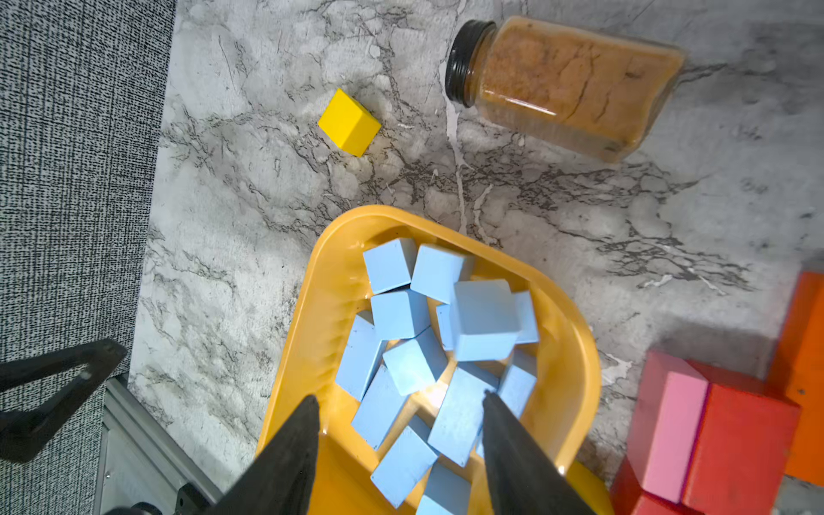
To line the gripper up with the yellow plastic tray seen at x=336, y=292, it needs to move 2 in left.
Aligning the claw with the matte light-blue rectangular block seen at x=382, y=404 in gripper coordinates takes 1 in left and 4 in down.
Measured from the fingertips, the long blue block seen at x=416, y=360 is 4 in away.
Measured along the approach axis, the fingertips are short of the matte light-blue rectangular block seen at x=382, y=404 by 3 in.
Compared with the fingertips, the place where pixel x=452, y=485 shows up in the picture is lower.
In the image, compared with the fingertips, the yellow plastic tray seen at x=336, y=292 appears higher.
